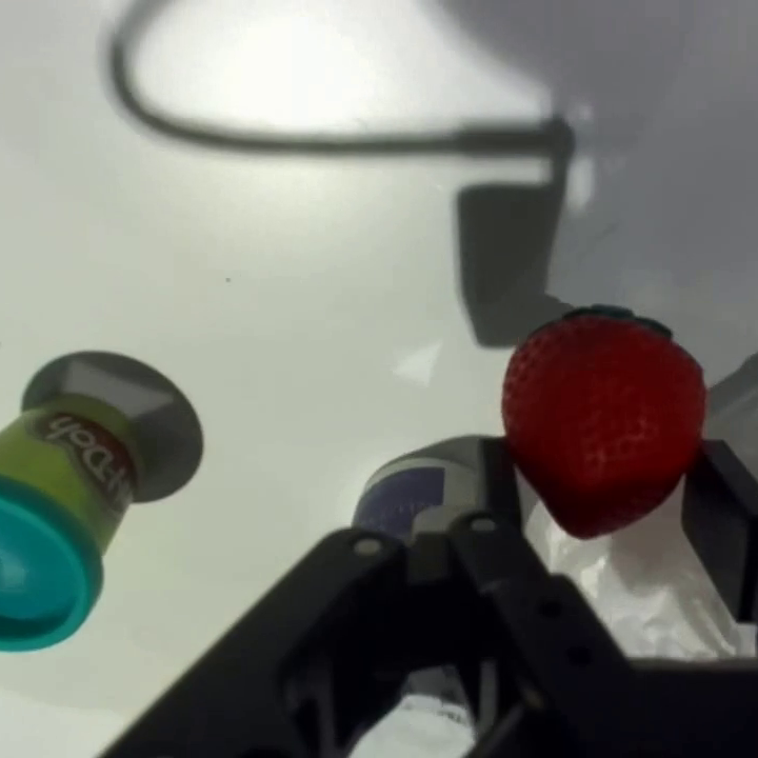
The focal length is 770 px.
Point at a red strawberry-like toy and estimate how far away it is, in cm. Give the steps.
Pixel: (602, 385)
Endpoints: (545, 327), (665, 497)
Span in pixels = √((665 - 545)² + (497 - 327)²) = 208 px
Real span ≈ 4.3 cm
Distance = focal length × real span / span in pixels = 770 × 4.3 / 208 = 15.9 cm
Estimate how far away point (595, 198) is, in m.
0.19
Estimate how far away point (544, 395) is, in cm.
15.5
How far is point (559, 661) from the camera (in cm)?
8.8
